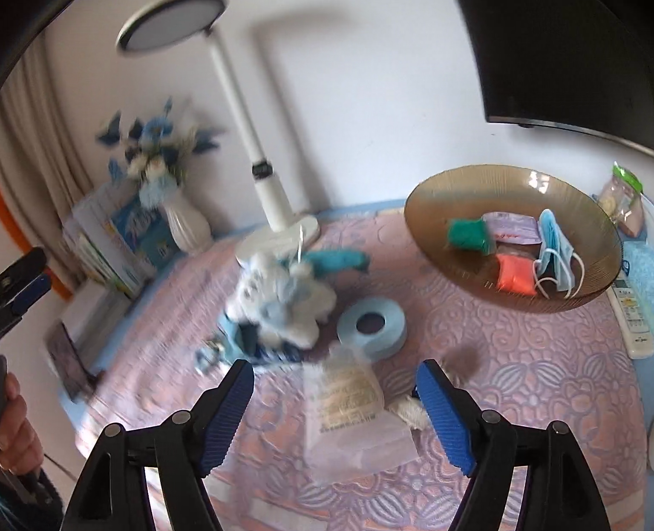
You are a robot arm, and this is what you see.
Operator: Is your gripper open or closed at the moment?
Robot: The gripper is open.
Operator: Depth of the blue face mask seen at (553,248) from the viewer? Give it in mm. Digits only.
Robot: 203
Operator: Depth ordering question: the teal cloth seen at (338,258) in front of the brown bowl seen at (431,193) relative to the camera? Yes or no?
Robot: yes
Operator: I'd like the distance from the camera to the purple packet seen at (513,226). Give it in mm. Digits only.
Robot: 282
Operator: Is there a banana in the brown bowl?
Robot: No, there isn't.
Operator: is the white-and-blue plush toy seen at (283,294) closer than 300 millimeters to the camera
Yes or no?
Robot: yes
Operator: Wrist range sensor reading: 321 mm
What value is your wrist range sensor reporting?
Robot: 321 mm
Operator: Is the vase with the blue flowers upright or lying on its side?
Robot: The vase is standing upright.
